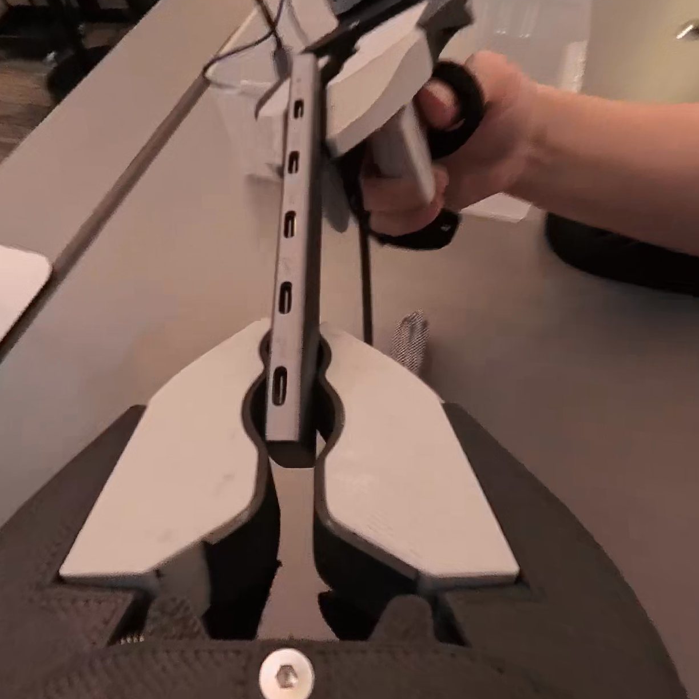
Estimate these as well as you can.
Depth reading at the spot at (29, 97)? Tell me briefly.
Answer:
Roughly 184.2 centimeters.
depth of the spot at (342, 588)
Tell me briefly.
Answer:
It's about 7.4 centimeters away.
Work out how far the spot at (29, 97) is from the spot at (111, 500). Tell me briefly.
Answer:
Somewhere around 246.9 centimeters.
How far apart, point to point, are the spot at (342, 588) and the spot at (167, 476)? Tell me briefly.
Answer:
I get 3.4 centimeters.
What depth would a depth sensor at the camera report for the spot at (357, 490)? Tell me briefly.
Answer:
Its depth is about 7.6 centimeters.
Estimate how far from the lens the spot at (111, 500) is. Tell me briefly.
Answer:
Depth: 7.0 centimeters.
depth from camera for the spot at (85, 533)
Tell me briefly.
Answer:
The depth is 6.5 centimeters.
